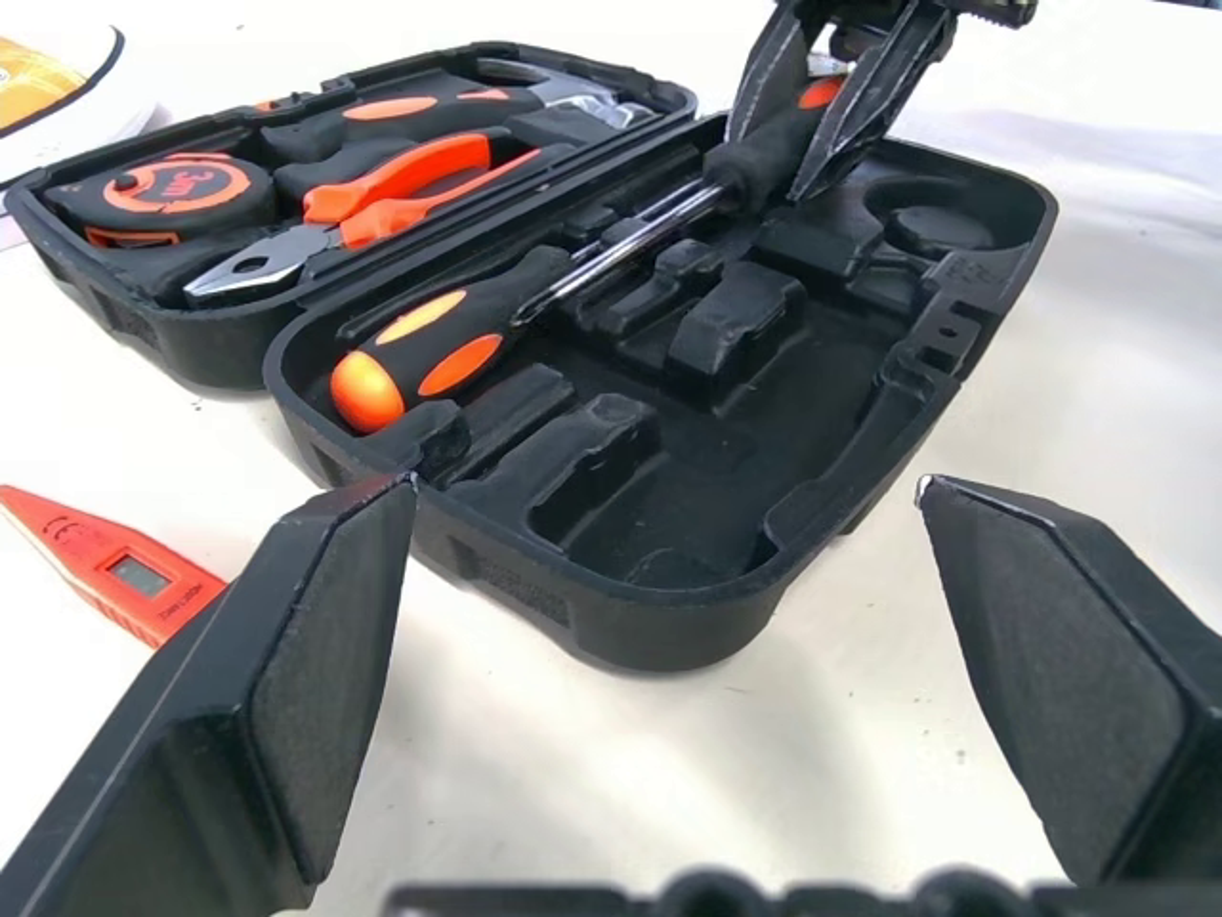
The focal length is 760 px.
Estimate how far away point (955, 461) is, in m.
0.20
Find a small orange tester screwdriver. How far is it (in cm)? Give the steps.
Location: (146, 587)
Endpoints: (78, 593), (119, 526)
Apparent size = √((119 − 78)² + (593 − 526)²) = 79 px
Actual size ≈ 1.5 cm
Distance from the camera = focal length × actual size / apparent size = 760 × 1.5 / 79 = 14.4 cm
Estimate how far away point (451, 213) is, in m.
0.24
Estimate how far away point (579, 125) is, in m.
0.31
